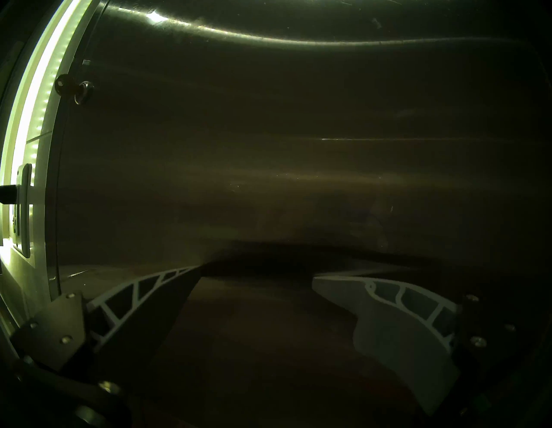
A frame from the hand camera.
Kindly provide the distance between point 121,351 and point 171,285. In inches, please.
It's about 1.3 inches.
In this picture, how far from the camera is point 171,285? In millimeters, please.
That's 87 millimeters.
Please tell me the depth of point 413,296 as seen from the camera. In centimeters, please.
Close to 7.5 centimeters.
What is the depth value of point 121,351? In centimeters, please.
5.9 centimeters from the camera.
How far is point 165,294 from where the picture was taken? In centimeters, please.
That's 8.4 centimeters.
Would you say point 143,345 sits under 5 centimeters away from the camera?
no
